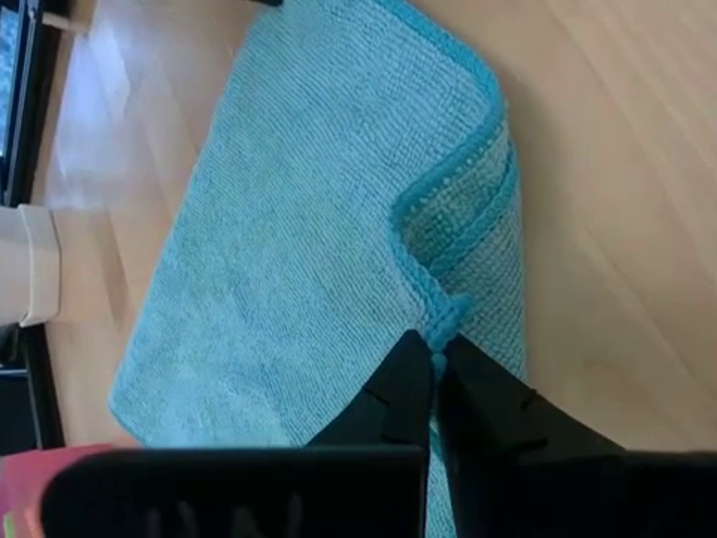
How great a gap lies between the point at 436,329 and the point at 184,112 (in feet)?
0.744

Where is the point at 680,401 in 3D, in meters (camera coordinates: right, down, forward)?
(0.065, 0.027, 0.093)

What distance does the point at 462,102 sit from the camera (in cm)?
12.8

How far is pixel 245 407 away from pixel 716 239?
182 mm

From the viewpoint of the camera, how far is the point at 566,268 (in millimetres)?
111

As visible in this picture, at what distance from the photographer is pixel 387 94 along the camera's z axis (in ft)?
0.489

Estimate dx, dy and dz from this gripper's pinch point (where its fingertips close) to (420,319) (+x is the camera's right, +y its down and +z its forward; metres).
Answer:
(0.000, -0.006, 0.029)

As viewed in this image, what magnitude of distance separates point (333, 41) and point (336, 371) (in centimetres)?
11.4

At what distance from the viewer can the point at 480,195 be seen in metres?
0.121

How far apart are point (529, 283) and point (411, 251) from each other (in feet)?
0.106

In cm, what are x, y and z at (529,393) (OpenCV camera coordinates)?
(2.6, 1.9, 7.2)

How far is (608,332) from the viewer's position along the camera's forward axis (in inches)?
4.09

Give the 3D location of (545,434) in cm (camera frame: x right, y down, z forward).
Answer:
(2.4, 2.1, 6.0)

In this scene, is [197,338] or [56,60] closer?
[197,338]

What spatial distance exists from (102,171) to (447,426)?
0.388 metres

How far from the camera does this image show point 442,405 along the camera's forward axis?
0.090 metres

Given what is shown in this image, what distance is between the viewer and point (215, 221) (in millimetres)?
232

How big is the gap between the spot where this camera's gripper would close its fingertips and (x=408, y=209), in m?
0.044

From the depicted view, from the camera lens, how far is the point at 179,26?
0.275 meters

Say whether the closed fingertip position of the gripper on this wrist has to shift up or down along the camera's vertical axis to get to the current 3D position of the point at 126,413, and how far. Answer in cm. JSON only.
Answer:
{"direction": "down", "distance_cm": 6.9}

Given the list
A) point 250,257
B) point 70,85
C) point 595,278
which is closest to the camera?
point 595,278

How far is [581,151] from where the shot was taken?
0.354ft

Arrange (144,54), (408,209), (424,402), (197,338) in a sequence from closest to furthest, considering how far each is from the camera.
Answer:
(424,402) → (408,209) → (197,338) → (144,54)

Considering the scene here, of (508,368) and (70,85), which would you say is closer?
(508,368)

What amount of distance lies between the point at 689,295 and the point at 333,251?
0.108 meters

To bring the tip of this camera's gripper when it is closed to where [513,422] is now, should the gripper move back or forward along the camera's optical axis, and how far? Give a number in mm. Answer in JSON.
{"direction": "back", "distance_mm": 44}
